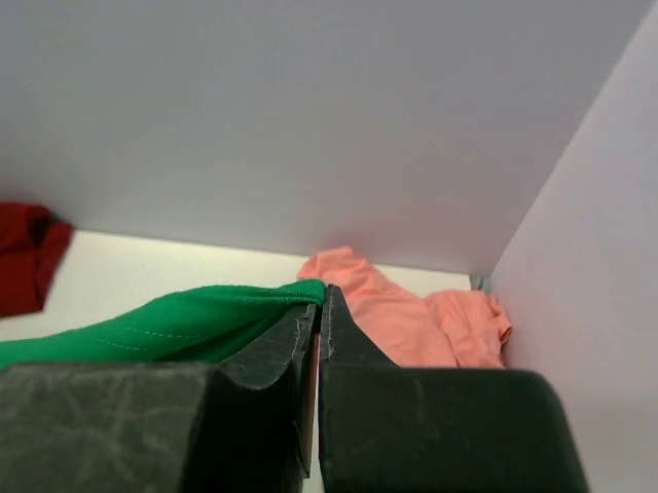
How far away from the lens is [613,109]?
50.7cm

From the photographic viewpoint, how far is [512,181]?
2.160ft

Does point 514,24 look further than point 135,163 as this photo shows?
No

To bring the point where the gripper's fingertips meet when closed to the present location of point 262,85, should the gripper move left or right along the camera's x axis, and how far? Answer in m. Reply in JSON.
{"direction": "left", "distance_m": 0.100}

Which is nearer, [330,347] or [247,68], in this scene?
[330,347]

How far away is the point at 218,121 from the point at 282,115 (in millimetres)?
102

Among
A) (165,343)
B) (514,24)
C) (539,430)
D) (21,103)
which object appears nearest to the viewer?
(539,430)

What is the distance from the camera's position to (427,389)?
0.107 ft

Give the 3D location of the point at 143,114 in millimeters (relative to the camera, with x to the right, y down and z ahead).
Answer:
(-298, -200, 618)

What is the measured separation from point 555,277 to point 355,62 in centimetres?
42.7

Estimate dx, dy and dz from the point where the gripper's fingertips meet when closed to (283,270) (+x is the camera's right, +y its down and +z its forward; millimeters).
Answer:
(-104, 35, 670)

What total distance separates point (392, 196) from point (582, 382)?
39.1cm

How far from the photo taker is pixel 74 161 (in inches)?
27.63

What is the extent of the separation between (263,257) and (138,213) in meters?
0.258

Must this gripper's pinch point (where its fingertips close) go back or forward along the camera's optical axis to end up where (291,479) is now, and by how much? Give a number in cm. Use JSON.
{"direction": "back", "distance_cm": 7.3}

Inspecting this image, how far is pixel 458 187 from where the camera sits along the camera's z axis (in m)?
0.677

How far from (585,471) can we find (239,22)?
707mm

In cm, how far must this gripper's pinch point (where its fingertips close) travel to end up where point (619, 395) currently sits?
47.0

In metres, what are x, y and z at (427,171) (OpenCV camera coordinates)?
(0.146, -0.119, 0.656)

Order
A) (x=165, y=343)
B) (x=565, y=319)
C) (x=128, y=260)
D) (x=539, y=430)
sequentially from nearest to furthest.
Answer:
(x=539, y=430) → (x=165, y=343) → (x=565, y=319) → (x=128, y=260)

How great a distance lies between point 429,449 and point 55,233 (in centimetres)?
96.2

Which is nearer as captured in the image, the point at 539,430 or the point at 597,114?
the point at 539,430

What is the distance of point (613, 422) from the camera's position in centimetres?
45.7

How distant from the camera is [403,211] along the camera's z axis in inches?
28.63

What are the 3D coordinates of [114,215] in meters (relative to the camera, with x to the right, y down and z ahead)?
(-0.441, -0.058, 0.797)

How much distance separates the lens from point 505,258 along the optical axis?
2.566ft

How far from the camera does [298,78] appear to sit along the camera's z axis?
1.822ft
